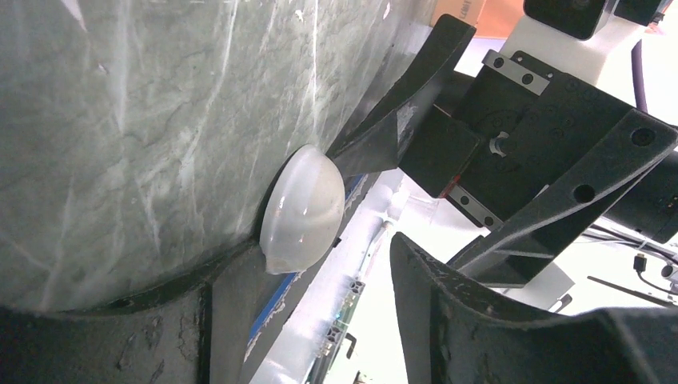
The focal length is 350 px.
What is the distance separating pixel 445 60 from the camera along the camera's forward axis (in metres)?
0.197

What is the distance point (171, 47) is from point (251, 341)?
0.513 feet

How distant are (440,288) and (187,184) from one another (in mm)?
70

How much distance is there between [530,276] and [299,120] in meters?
0.152

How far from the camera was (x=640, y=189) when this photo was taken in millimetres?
207

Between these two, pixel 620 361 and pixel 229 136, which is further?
pixel 229 136

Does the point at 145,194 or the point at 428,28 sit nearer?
the point at 145,194

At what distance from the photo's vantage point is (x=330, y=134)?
0.187 meters

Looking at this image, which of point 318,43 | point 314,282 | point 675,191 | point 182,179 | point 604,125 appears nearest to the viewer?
point 182,179

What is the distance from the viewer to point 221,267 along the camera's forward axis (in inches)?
3.98

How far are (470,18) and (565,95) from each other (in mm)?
189

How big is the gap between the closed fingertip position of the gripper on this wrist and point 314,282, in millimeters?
179

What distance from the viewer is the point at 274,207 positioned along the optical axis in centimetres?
13.9

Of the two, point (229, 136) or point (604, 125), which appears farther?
point (604, 125)

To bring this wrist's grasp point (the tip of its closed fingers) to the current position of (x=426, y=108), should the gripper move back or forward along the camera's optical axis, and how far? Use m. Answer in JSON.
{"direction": "forward", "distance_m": 0.070}

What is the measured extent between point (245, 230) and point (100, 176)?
0.241 ft

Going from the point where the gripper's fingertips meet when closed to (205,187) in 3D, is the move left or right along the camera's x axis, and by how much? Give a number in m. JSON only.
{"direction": "left", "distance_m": 0.032}

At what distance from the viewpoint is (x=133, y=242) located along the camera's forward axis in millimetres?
81

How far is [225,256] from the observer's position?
4.43 inches

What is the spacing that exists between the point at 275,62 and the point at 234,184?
0.134 feet

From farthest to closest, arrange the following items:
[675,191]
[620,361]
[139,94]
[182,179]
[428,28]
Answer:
[428,28] > [675,191] > [182,179] > [139,94] > [620,361]

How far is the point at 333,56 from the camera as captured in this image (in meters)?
0.149

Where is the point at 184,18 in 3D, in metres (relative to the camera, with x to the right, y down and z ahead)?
(-0.031, -0.035, 0.069)

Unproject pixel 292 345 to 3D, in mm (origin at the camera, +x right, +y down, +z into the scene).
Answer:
(-45, 147, 336)

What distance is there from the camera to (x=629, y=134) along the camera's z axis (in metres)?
0.149

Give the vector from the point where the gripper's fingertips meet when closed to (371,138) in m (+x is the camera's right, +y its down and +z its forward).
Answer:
(0.025, -0.050, 0.048)

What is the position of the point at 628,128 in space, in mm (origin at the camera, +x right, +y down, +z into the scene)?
(127, -29, 149)
